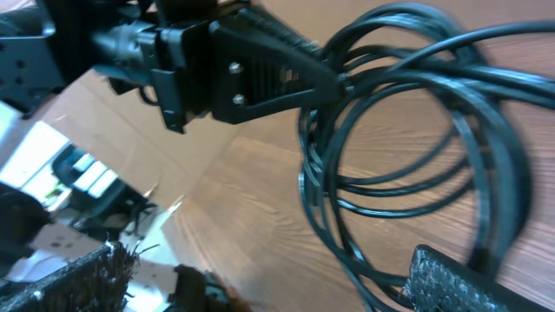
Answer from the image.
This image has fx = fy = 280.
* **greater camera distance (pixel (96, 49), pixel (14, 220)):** pixel (14, 220)
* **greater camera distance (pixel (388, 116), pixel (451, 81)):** pixel (388, 116)
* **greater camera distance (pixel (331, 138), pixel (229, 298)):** pixel (229, 298)
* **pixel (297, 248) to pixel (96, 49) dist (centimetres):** 47.3
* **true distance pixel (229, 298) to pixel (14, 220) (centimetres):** 38.5
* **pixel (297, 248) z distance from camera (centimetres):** 55.8
